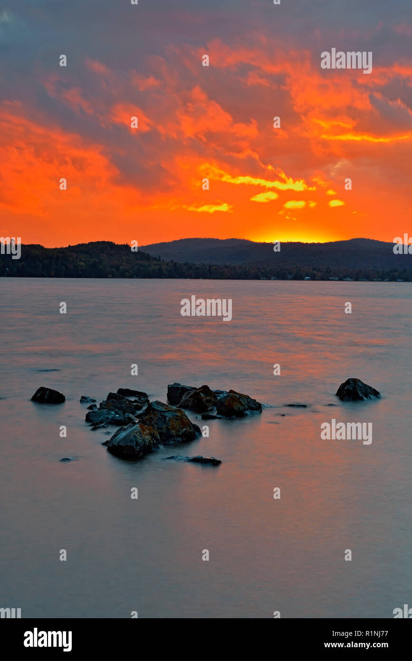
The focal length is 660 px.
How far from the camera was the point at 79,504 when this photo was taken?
11.7m

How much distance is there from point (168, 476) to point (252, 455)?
100 inches

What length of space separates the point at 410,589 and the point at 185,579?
2.98 metres

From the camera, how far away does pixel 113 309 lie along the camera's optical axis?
78438 mm

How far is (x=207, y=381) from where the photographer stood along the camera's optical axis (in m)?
26.3

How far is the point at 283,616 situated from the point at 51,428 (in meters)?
10.7

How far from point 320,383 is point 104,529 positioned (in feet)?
54.9

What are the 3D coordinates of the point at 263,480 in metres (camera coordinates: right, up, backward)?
(1.16, -3.01, -13.27)

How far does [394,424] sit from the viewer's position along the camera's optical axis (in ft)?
61.3

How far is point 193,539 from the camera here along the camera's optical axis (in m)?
10.2

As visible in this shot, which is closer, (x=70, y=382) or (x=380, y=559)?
(x=380, y=559)

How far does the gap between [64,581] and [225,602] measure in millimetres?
2187

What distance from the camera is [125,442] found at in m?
14.6

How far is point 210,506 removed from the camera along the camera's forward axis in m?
11.7

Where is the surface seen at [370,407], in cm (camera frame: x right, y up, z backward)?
(527, -247, -2106)

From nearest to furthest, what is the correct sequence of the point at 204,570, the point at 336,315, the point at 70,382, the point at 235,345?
the point at 204,570 → the point at 70,382 → the point at 235,345 → the point at 336,315

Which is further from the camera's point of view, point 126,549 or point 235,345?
point 235,345

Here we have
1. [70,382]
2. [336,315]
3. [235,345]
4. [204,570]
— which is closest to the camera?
[204,570]

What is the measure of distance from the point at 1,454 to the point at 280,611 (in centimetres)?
883

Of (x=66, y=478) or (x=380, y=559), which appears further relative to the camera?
(x=66, y=478)

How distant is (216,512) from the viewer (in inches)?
450

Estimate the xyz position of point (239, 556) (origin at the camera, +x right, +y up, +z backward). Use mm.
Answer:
(493, -3292, -9602)
